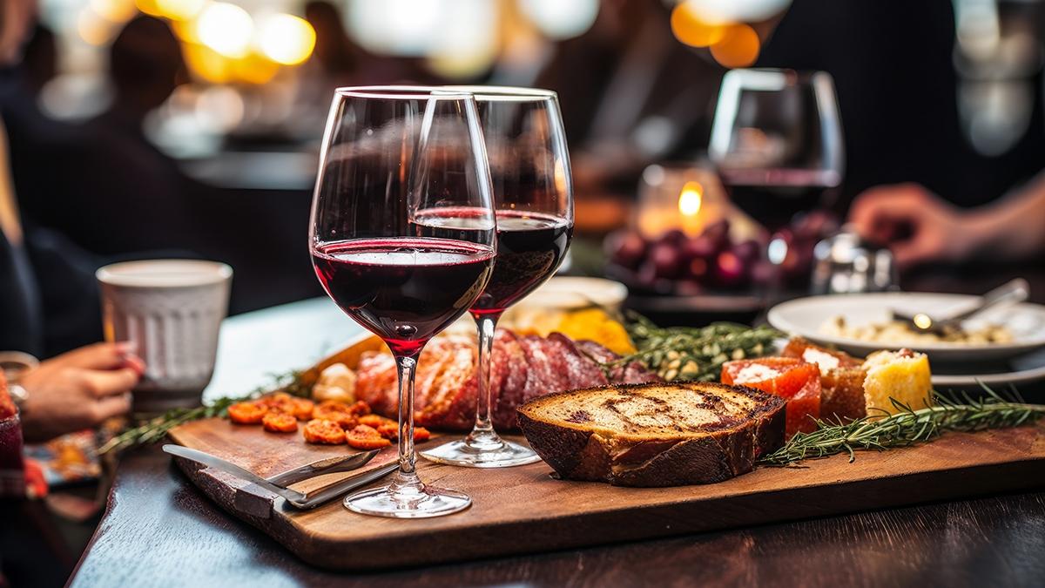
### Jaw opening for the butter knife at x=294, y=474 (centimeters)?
Roughly 1.8 cm.

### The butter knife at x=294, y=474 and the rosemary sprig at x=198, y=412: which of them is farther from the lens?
The rosemary sprig, by depth.

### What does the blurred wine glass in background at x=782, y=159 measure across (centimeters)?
Probably around 9.3 cm.

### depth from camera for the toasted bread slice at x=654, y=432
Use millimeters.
861 mm or so.

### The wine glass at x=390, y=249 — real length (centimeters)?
Maybe 19.9 cm.

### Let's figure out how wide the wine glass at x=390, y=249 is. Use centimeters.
Maybe 8.4 cm.

